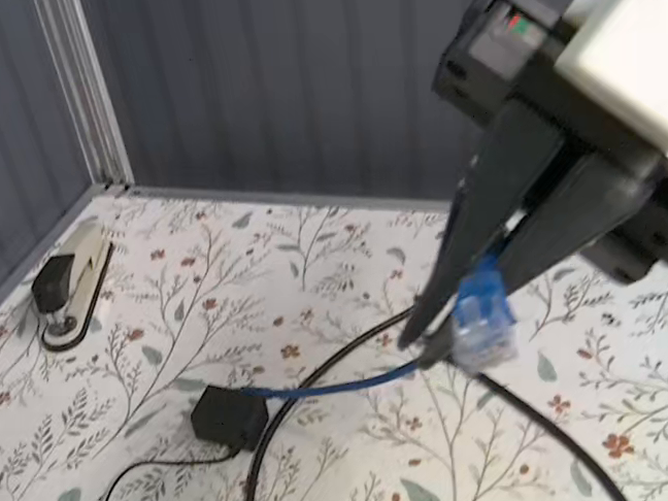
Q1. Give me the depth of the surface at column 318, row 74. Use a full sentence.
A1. The range from the camera to the surface at column 318, row 74 is 76.6 centimetres.

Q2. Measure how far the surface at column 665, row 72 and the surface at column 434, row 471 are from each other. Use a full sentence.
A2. The estimated distance from the surface at column 434, row 471 to the surface at column 665, row 72 is 37.8 centimetres.

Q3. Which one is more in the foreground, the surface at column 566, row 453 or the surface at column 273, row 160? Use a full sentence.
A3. Of the surface at column 566, row 453 and the surface at column 273, row 160, the shallower in depth is the surface at column 566, row 453.

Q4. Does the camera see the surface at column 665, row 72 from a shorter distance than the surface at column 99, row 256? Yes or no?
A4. yes

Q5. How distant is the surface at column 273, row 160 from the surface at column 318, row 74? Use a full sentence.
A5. In the real scene, the surface at column 318, row 74 and the surface at column 273, row 160 are separated by 12.1 centimetres, point to point.

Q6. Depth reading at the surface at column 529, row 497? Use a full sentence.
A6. Looking through the camera, the surface at column 529, row 497 is about 46.4 centimetres away.

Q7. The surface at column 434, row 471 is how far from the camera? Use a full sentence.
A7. From the lens, the surface at column 434, row 471 is about 48.3 centimetres away.

